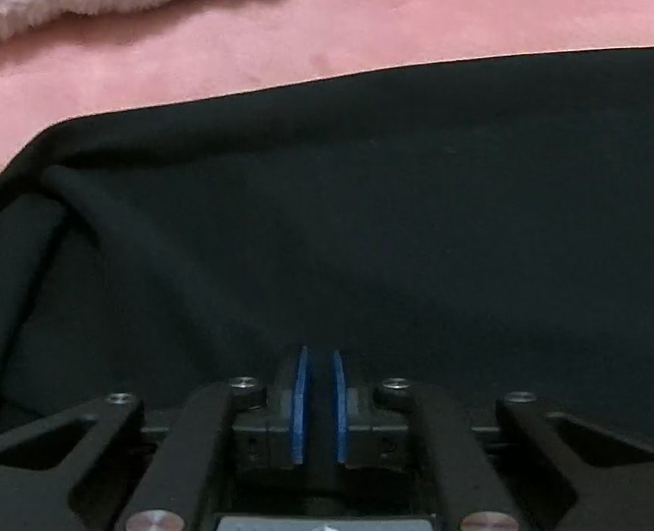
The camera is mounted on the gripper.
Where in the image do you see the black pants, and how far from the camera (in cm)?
(475, 235), 18 cm
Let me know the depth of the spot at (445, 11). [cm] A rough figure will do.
26
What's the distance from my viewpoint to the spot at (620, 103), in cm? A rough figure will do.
21
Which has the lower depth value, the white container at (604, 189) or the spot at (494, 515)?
Not found.
